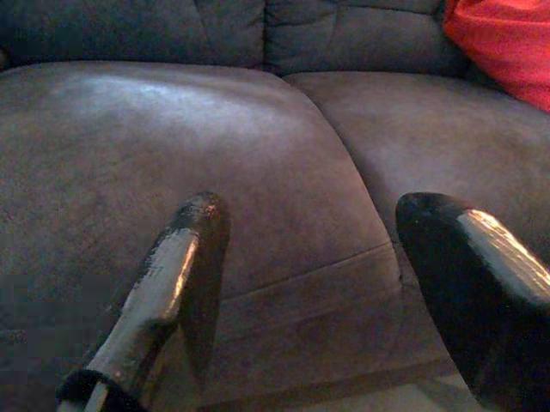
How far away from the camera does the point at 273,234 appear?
11.05 inches

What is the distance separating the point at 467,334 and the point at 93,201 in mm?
255

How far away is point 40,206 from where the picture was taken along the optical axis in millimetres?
247

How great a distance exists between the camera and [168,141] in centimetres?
31.8

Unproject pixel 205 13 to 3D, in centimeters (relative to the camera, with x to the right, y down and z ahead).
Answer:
(-11.8, -33.2, 60.7)

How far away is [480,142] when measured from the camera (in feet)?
1.439

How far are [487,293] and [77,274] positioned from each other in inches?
9.41

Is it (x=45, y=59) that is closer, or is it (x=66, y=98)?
(x=66, y=98)

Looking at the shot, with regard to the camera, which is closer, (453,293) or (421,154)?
(453,293)

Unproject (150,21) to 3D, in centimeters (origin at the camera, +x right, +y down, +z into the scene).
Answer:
(-20.4, -30.2, 57.9)

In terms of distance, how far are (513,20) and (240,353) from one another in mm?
720

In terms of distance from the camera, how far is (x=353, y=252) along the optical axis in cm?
29.8

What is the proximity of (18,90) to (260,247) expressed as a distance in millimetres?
328

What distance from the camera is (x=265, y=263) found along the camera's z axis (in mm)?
270

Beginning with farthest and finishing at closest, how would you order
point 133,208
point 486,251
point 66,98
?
point 66,98
point 133,208
point 486,251

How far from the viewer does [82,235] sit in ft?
0.786

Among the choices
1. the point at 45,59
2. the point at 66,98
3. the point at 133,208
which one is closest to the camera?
the point at 133,208

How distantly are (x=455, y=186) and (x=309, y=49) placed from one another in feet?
1.445

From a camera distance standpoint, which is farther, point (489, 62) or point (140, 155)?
point (489, 62)

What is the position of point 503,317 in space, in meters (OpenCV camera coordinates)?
(0.040, 0.020, 0.060)

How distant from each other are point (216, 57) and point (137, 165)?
1.363 feet

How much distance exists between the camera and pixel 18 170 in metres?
0.266

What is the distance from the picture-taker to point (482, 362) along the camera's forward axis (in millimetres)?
66
